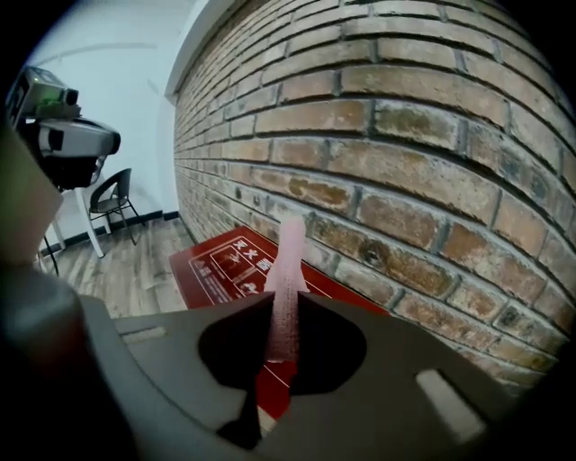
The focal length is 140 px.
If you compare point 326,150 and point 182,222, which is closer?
point 326,150

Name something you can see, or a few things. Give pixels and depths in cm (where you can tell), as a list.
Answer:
- box (220, 266): 22.0 cm
- cloth (286, 271)

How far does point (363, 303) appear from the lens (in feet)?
0.56

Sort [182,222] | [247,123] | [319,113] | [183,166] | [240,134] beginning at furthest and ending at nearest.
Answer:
[182,222] > [183,166] > [240,134] > [247,123] > [319,113]

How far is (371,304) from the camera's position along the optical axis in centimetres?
17.1

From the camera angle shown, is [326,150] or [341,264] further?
[341,264]

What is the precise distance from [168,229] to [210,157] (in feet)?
4.23

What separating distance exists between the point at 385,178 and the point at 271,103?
0.26 metres

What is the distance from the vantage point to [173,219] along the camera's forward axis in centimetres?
140.6

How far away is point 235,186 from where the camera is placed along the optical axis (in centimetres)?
37.9

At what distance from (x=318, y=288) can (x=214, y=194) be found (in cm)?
50.8

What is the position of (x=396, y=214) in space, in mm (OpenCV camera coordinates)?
(141, -14, 148)

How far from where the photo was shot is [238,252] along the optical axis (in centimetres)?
25.4

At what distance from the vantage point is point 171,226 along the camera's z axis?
126.2cm

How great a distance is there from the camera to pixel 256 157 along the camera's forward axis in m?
0.29

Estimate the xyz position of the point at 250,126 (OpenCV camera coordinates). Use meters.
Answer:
(-0.088, -0.237, 0.276)

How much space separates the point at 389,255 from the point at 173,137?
76.78 inches

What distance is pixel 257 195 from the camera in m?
0.32
